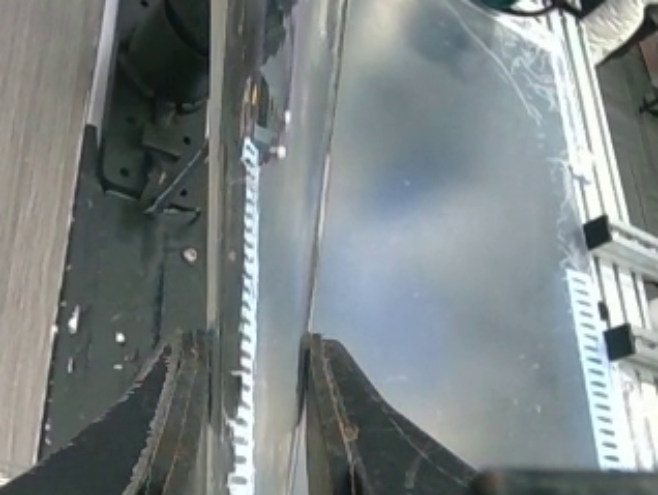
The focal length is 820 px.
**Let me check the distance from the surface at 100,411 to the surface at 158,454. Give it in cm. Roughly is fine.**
about 37 cm

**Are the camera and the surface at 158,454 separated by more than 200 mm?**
no

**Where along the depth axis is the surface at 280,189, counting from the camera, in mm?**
about 119 mm

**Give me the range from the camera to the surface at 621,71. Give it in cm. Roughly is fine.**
about 314 cm

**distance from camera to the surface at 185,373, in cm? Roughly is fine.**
about 11 cm

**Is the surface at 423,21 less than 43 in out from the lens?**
yes

